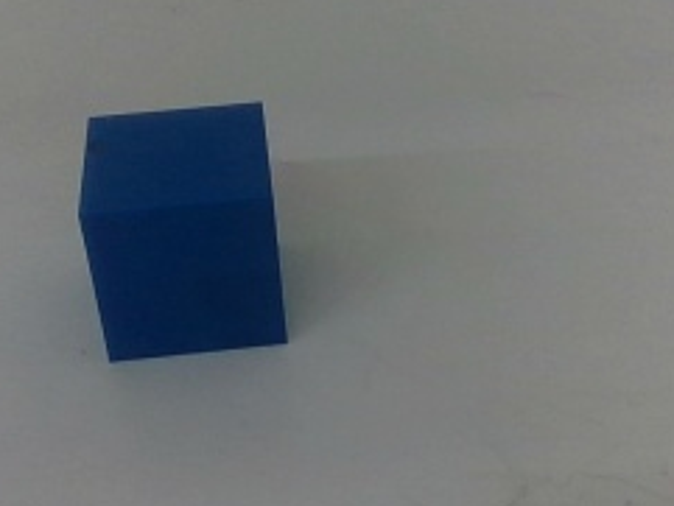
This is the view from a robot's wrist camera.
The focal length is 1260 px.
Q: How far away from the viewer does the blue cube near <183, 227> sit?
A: 32.8 cm.
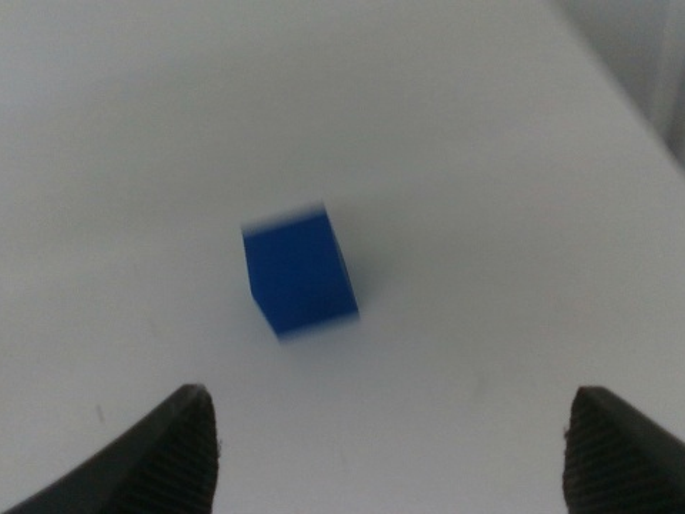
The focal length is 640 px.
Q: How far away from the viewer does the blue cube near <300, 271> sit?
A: 34.3 cm.
